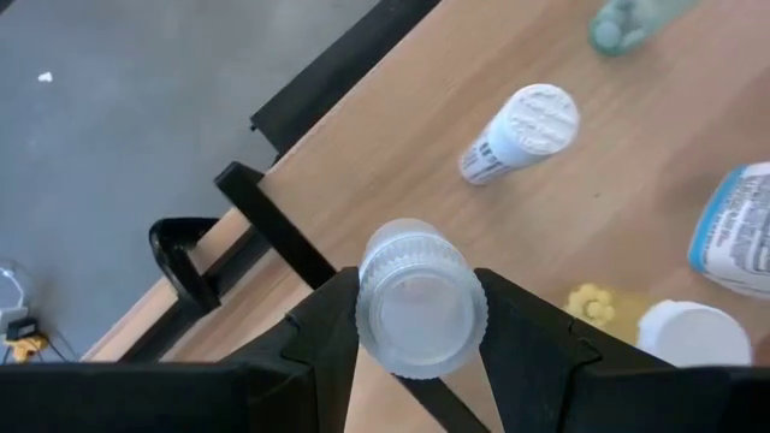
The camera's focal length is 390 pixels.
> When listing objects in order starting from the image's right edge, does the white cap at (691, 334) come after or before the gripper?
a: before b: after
a
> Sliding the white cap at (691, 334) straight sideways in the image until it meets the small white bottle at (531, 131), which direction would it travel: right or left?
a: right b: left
b
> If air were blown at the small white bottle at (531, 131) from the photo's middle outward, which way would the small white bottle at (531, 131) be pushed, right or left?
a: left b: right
b
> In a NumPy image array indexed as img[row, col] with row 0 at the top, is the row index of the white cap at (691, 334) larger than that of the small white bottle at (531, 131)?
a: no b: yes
b
